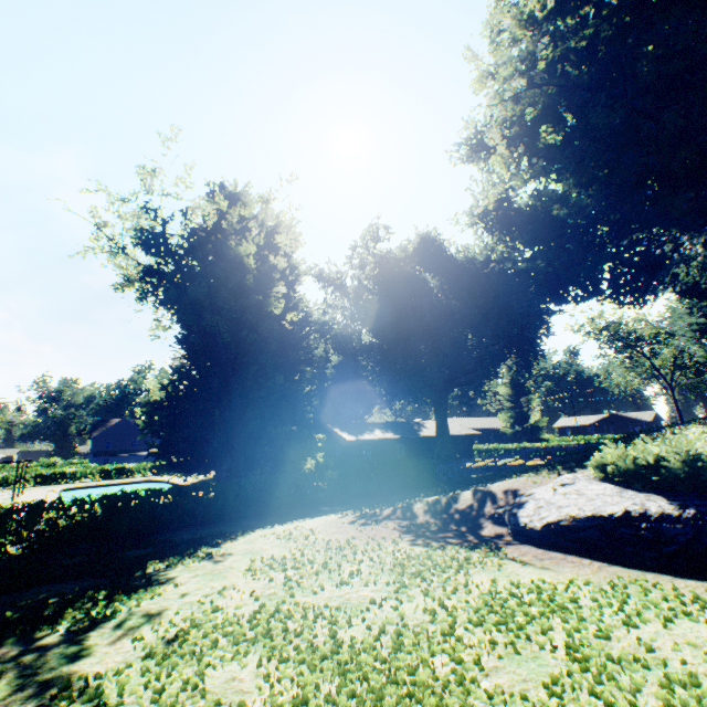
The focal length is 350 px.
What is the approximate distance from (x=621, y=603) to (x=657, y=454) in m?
4.52

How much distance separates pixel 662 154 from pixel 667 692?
22.0 meters

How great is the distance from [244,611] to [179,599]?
1.59m

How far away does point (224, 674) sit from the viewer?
4.04 meters

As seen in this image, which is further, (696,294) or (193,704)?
(696,294)

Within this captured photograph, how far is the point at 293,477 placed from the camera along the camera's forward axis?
63.8 feet

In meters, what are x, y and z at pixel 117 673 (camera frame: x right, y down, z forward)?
(-2.73, 3.71, 4.10)

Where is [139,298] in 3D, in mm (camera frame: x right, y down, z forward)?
(-13010, -3328, 21516)

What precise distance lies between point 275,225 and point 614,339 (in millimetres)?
50371

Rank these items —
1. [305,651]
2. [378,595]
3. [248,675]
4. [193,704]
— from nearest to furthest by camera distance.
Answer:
[193,704] → [248,675] → [305,651] → [378,595]

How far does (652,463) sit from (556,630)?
566 cm

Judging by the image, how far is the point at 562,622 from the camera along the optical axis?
457 cm

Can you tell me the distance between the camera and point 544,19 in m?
15.3

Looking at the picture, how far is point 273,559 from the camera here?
7918mm

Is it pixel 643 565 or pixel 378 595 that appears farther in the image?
pixel 643 565

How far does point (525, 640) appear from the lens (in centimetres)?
433

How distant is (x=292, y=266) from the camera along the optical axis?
29516mm

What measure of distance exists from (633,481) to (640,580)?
3194 mm

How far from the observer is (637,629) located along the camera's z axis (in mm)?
4543

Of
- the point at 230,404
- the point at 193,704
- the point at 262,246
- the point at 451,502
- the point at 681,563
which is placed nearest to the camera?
the point at 193,704

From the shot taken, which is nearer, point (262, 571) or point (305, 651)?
point (305, 651)

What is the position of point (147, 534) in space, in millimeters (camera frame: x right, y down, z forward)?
(-8697, 7624, 14922)

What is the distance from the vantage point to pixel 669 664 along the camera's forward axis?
3.84 meters
